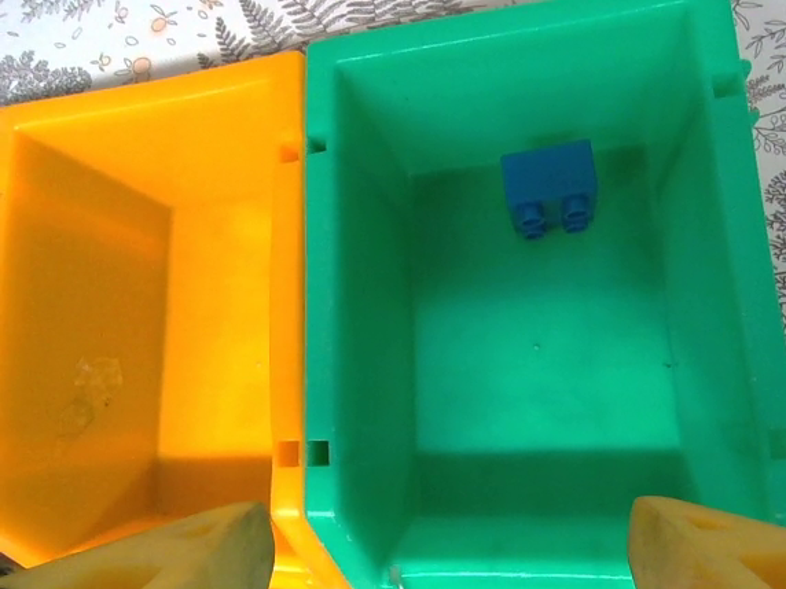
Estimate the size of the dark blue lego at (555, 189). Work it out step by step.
Real size ≈ 3.1 cm
Edges: (507, 197), (596, 183)
Size in the image = √((596 − 507)² + (197 − 183)²) = 90 px
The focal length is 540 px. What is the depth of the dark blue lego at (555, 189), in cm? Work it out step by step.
Depth = focal length × real size / size in the image = 540 × 3.1 / 90 = 18.6 cm
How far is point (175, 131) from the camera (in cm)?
19.1
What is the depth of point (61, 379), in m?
0.194
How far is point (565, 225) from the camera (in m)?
0.208
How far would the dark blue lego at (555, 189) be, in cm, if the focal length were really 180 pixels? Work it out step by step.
Depth = focal length × real size / size in the image = 180 × 3.1 / 90 = 6.2 cm
